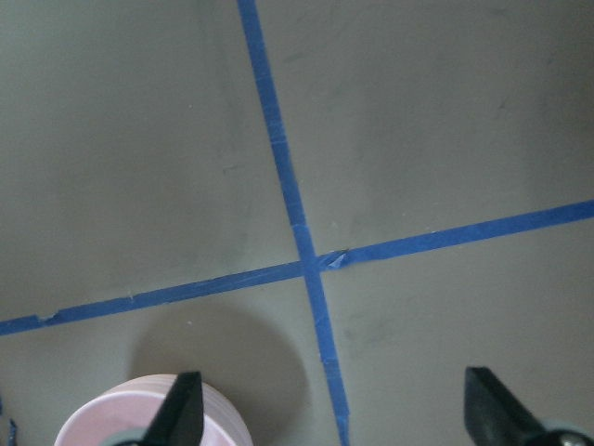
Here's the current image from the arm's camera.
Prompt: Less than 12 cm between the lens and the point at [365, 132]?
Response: nope

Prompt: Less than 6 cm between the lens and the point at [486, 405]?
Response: nope

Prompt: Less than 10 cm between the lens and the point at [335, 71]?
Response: nope

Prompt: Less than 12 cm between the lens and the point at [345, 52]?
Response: nope

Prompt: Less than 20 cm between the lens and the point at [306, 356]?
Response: nope

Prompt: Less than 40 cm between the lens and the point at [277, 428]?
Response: yep

